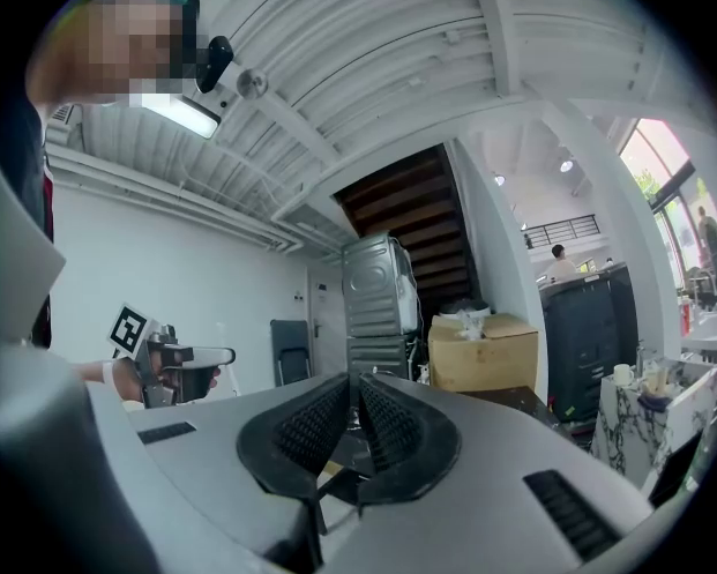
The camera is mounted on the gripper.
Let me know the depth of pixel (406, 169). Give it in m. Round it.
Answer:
1.6
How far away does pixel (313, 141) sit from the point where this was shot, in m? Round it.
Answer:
1.2
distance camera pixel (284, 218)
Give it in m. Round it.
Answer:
2.1
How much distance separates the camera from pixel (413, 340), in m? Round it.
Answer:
1.3
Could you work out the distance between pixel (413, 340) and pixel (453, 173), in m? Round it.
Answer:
1.7
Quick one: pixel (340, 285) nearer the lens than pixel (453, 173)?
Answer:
No.
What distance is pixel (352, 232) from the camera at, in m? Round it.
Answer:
2.5
